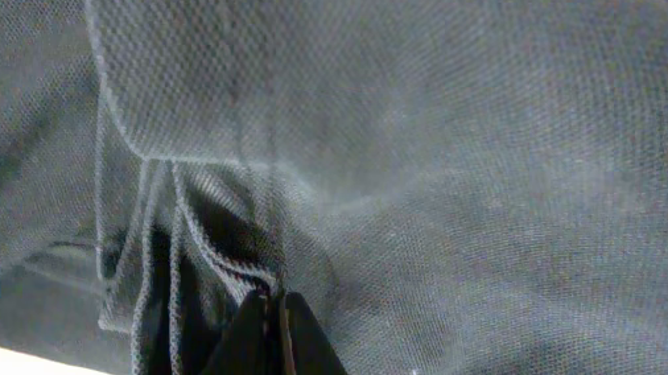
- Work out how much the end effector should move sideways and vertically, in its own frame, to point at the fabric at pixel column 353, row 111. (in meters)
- 0.017 meters to the right; 0.042 meters up
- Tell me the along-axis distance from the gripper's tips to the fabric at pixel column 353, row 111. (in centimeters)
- 1.2 centimeters
